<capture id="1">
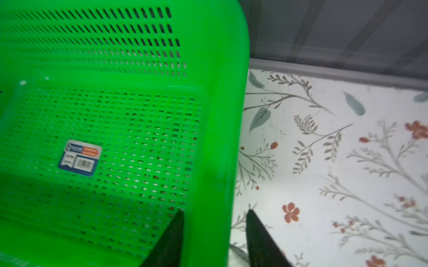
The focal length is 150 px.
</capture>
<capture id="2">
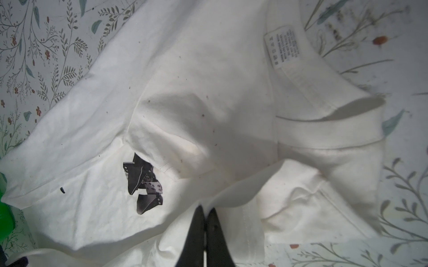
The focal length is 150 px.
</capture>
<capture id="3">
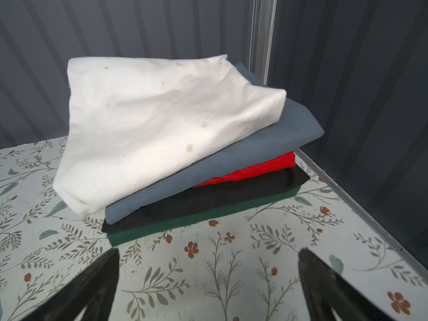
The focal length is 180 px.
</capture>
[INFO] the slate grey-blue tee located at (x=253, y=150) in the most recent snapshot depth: 196 mm
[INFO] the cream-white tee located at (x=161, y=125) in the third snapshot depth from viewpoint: 188 mm
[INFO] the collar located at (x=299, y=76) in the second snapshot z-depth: 132 mm
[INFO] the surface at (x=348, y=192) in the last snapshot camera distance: 307 mm
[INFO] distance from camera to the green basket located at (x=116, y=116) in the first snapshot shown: 197 mm
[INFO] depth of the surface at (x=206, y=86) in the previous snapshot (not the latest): 161 mm
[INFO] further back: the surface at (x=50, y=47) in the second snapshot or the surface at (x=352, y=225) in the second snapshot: The surface at (x=50, y=47) in the second snapshot
